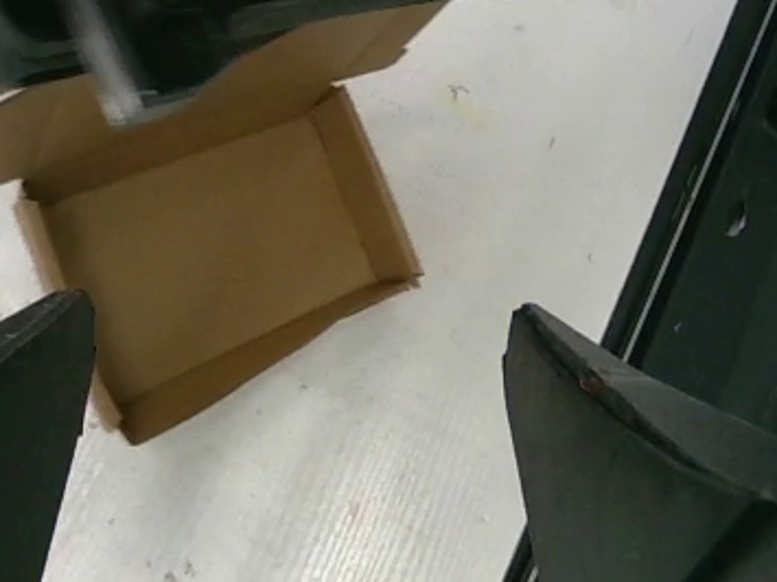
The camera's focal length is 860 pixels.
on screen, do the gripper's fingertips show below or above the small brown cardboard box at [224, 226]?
below
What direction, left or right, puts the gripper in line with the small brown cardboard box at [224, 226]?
left
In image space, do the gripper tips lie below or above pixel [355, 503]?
above
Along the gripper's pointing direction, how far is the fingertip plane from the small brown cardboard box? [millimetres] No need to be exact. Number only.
135
